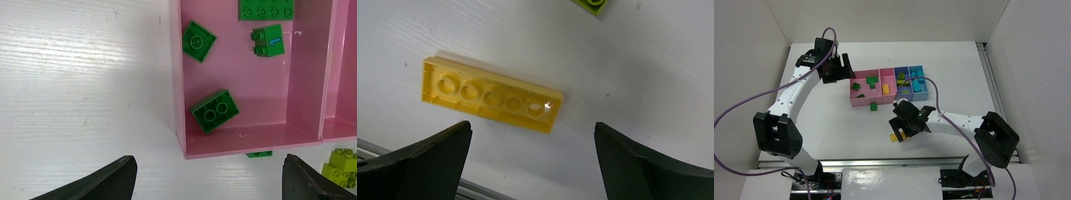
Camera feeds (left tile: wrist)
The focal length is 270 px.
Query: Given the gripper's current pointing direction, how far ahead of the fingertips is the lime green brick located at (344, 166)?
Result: Still 4.6in.
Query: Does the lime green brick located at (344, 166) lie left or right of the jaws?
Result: Should be right.
